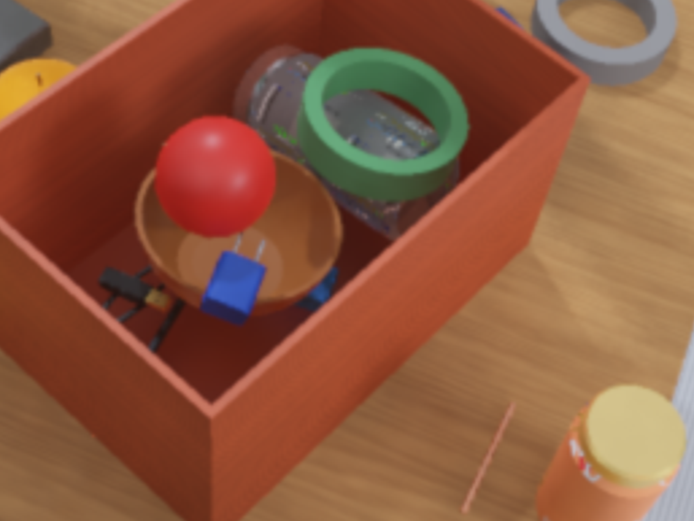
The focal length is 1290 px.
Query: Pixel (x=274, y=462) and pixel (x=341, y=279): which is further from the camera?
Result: pixel (x=341, y=279)
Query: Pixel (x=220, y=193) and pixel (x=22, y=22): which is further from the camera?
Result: pixel (x=22, y=22)
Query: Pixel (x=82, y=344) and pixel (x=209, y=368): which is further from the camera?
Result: pixel (x=209, y=368)
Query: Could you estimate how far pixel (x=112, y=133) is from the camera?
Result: ~763 mm
